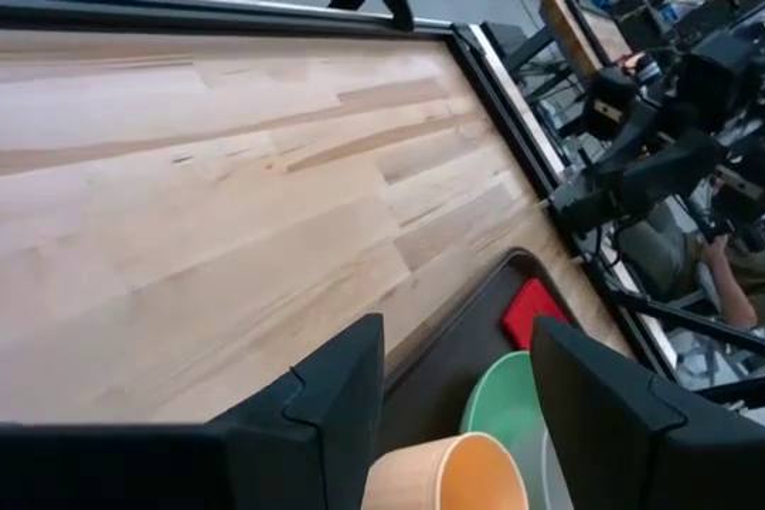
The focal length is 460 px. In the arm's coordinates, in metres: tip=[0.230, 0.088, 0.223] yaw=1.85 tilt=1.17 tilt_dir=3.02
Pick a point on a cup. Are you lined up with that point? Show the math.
Cup: pixel (408, 475)
Where the gripper would land if it went straight down: (151, 490)
Offset right in the picture ≈ 0.126 m
Offset up in the picture ≈ 0.016 m
Picture right, in the arm's axes = (cos(yaw), sin(yaw)) = (cos(1.85), sin(1.85)) = (-0.276, 0.961)
Picture up, in the arm's axes = (-sin(yaw), cos(yaw)) = (-0.961, -0.276)
Move = offset right × picture right + offset up × picture up = 0.126 × (-0.276, 0.961) + 0.016 × (-0.961, -0.276) = (-0.050, 0.117) m
New position = tip + move = (0.230, 0.088) + (-0.050, 0.117) = (0.180, 0.205) m
Distance to move = √((-0.050)² + 0.117²) = 0.127 m
Lined up (within 0.02 m)? 0.127 ≥ 0.02, so no
